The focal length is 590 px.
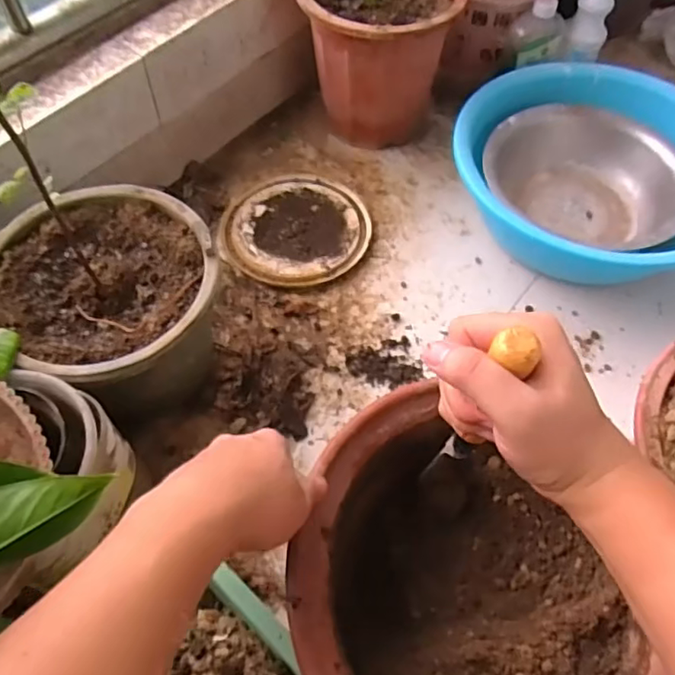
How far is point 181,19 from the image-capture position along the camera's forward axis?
73.5 centimetres

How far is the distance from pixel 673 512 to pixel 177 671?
33.0 centimetres

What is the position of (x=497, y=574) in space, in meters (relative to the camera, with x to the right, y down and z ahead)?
(0.136, 0.200, 0.500)

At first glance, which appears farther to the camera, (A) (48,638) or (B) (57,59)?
(B) (57,59)

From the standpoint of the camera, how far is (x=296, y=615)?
1.232ft

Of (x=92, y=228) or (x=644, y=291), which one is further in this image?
(x=644, y=291)

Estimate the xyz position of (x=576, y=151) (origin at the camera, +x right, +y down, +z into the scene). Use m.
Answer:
(0.344, -0.267, 0.850)

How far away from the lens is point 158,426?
2.107 ft

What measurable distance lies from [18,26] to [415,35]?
44.7cm

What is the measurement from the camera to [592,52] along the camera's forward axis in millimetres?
855

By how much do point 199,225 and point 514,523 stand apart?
407 mm

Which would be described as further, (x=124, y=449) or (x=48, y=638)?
(x=124, y=449)

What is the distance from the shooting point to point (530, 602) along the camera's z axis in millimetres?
481

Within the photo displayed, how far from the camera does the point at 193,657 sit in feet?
1.347

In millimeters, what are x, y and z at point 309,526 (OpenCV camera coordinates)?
(-19, 131, 410)

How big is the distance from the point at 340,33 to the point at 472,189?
25.3 centimetres

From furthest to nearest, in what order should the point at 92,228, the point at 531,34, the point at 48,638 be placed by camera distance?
the point at 531,34 > the point at 92,228 > the point at 48,638

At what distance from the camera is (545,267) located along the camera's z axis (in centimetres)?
76.1

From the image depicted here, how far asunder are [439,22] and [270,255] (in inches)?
13.95

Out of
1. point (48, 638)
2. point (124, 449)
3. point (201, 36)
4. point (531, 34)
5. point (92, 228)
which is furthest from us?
point (531, 34)

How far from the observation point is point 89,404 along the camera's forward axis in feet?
1.573

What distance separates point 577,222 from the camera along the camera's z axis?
2.628 feet

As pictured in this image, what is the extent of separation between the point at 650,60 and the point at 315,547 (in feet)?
3.455
